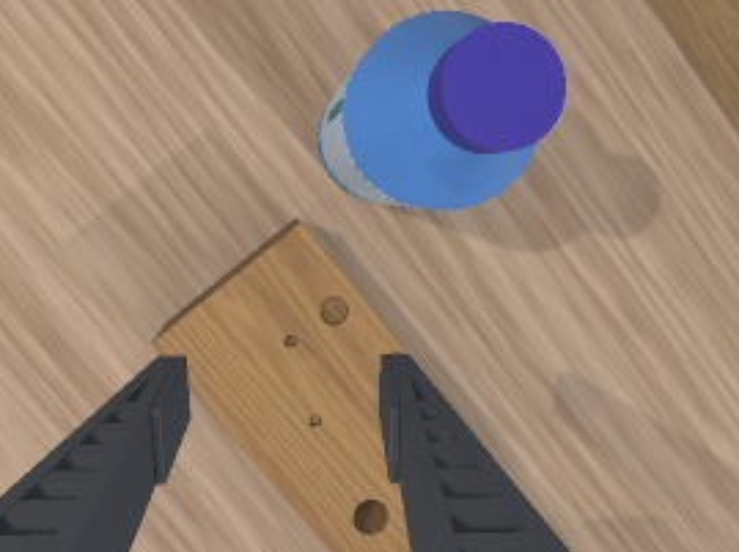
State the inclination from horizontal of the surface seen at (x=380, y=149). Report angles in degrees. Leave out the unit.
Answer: 61
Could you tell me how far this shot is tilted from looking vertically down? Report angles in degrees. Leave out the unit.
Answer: 12
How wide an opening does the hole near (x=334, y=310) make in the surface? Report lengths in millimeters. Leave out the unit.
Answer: 12
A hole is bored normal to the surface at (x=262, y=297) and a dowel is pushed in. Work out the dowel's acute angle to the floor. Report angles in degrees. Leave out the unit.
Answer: 90
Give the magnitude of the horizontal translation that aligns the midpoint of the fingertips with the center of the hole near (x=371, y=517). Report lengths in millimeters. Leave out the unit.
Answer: 102
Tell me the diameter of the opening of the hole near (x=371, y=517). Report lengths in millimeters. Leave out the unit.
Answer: 15
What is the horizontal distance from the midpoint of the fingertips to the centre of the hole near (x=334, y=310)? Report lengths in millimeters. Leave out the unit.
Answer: 25
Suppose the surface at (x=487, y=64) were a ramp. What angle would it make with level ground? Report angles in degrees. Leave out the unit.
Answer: 0
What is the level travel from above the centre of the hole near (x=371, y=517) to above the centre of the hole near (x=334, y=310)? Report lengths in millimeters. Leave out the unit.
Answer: 88
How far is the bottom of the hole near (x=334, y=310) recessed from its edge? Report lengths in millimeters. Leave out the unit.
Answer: 6
